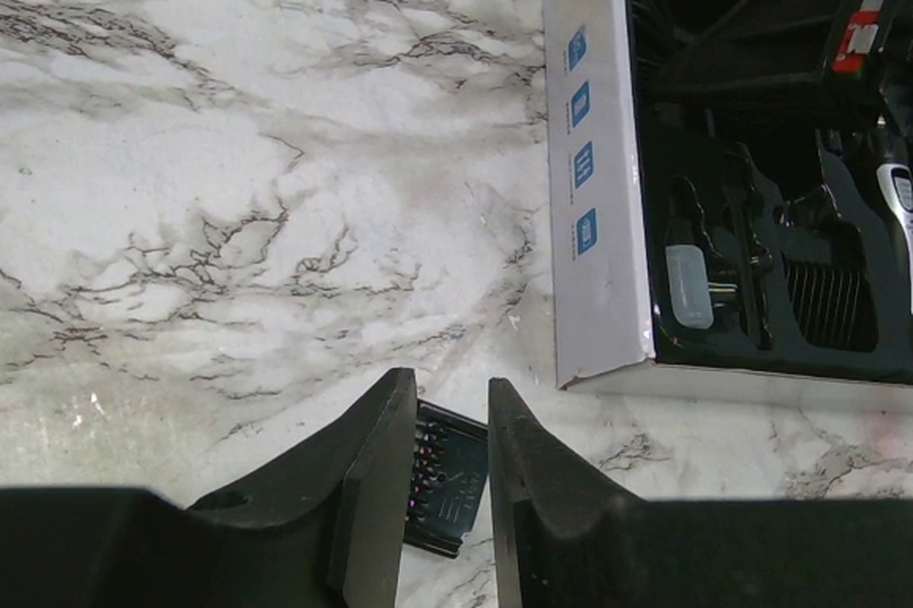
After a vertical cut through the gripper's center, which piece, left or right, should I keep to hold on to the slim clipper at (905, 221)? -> right
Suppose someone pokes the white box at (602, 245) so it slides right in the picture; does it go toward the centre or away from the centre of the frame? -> away from the centre
